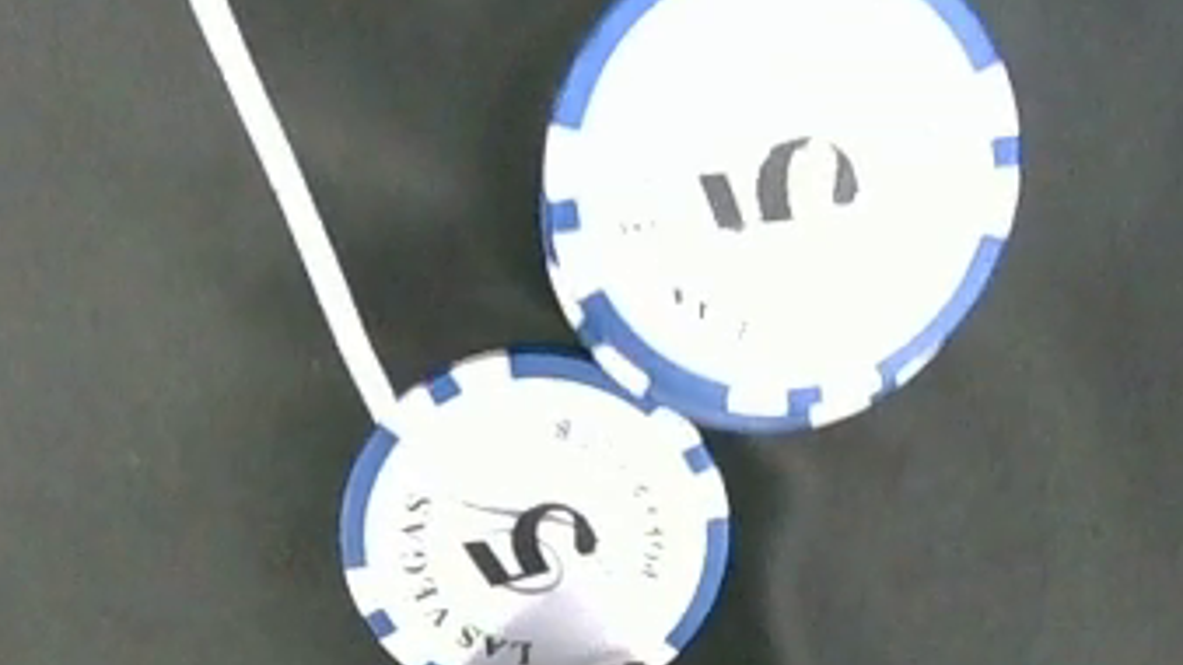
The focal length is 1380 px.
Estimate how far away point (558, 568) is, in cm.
14.1
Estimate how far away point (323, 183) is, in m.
0.13
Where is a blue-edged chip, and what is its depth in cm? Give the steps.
Location: (785, 141)
Edge pixels: (570, 71), (987, 279)
Size in the image = √((987 − 570)² + (279 − 71)²) = 466 px
Actual size ≈ 3.9 cm
Depth = focal length × actual size / size in the image = 1380 × 3.9 / 466 = 11.5 cm
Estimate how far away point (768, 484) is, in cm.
14.5
